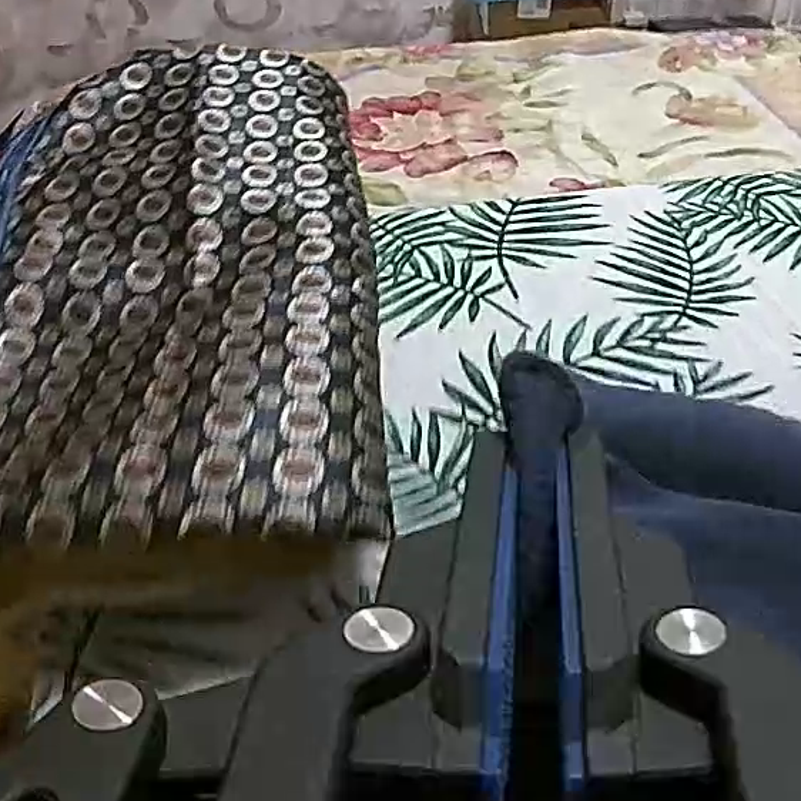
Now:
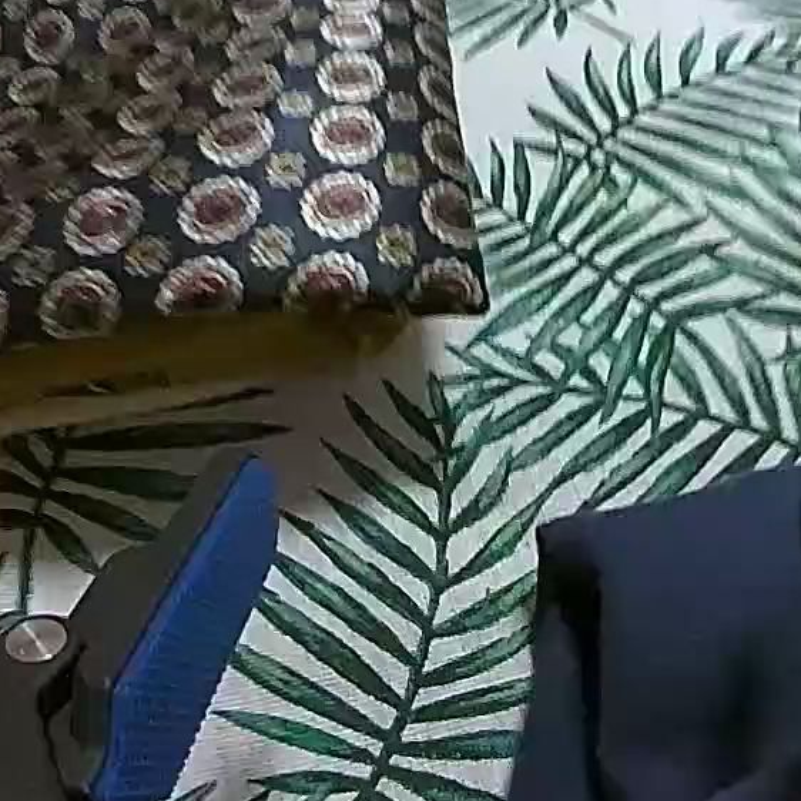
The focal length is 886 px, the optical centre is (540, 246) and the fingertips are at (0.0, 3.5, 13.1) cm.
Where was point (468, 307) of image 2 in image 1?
[382, 537]
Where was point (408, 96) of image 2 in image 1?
[346, 391]
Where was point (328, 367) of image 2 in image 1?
[286, 573]
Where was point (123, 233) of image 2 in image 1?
[154, 482]
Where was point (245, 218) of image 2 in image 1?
[235, 477]
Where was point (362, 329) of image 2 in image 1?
[311, 554]
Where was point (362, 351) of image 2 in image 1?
[311, 566]
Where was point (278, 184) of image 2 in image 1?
[257, 454]
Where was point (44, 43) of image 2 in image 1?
[78, 319]
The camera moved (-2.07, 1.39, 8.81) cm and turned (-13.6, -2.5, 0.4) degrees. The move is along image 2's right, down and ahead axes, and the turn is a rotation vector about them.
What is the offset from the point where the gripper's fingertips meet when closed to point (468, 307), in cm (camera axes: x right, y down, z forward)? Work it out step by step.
In image 1: (382, 537)
Lens distortion: too large to triangulate
Depth by eye ≈ 17.1 cm
Right of the camera = (x - centre x) × depth / focal length = (468 - 540) × 17.1 / 886 = -1.4 cm
Down from the camera = (y - centre y) × depth / focal length = (307 - 246) × 17.1 / 886 = 1.2 cm
From the fingertips = (right, down, depth) - fingertips = (-1.4, 1.2, 17.1) - (0.0, 3.5, 13.1) = (-1.4, -2.3, 4.0) cm
Between the fingers? no
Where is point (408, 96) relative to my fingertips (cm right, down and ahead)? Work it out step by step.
In image 1: (346, 391)
Lens distortion: too large to triangulate
Depth by eye ≈ 19.3 cm
Right of the camera = (x - centre x) × depth / focal length = (408 - 540) × 19.3 / 886 = -2.9 cm
Down from the camera = (y - centre y) × depth / focal length = (96 - 246) × 19.3 / 886 = -3.3 cm
From the fingertips = (right, down, depth) - fingertips = (-2.9, -3.3, 19.3) - (0.0, 3.5, 13.1) = (-2.9, -6.8, 6.2) cm
Between the fingers? no
